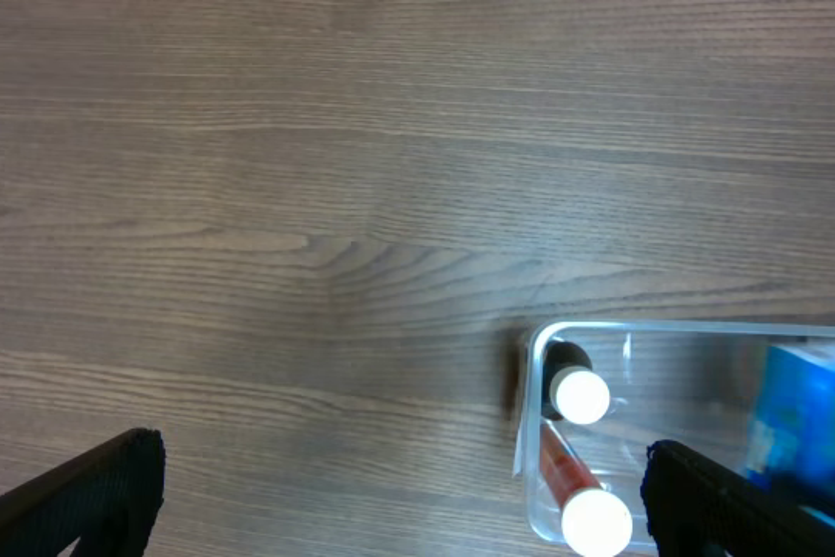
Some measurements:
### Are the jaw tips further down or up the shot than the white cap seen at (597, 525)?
up

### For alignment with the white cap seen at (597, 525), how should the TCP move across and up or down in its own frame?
98 mm right / 148 mm down

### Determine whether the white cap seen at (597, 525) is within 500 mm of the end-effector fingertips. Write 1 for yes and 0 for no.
1

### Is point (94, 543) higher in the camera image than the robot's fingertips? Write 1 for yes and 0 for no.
0

